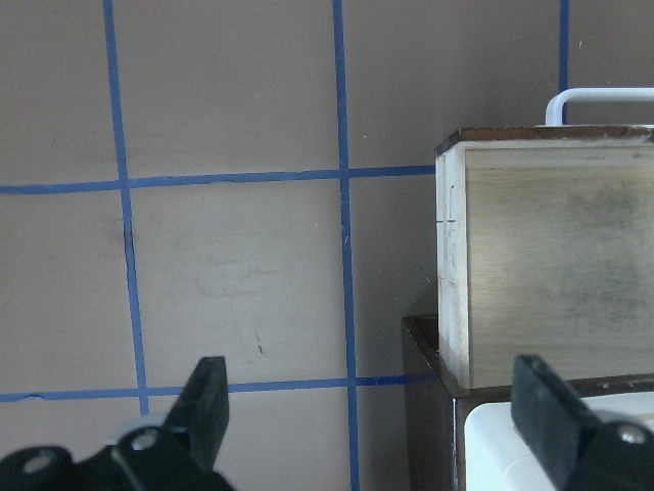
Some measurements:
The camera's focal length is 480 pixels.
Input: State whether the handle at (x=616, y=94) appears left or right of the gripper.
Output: right
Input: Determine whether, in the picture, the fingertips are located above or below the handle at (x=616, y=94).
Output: below
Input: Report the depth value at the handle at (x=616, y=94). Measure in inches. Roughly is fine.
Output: approximately 15 inches
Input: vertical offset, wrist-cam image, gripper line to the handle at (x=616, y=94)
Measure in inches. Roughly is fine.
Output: 4 inches up
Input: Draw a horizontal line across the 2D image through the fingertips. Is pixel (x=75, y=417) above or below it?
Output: below
